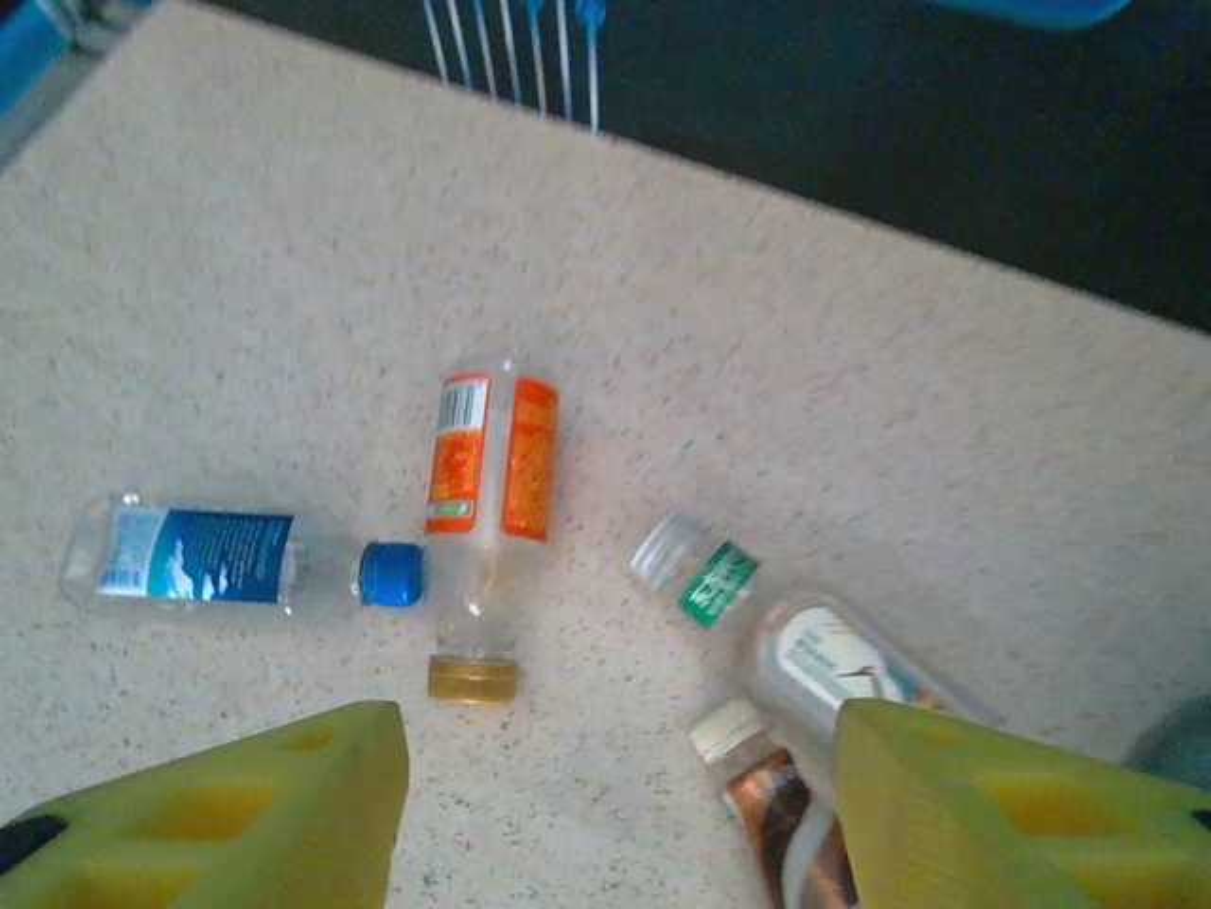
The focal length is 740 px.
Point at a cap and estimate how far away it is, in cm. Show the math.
Location: (392, 578)
Endpoints: (391, 542), (391, 606)
Span in the image = 606 - 542 = 64 px
Actual span: about 3.0 cm
Depth = focal length * actual span / span in the image = 740 * 3.0 / 64 = 34.7 cm
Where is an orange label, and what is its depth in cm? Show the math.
Location: (536, 402)
Endpoints: (523, 537), (537, 380)
Span in the image = sqrt((537 - 523)^2 + (537 - 380)^2) = 158 px
Actual span: about 7.4 cm
Depth = focal length * actual span / span in the image = 740 * 7.4 / 158 = 34.7 cm
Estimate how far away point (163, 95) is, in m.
0.501
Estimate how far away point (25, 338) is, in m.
0.438
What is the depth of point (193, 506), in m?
0.397
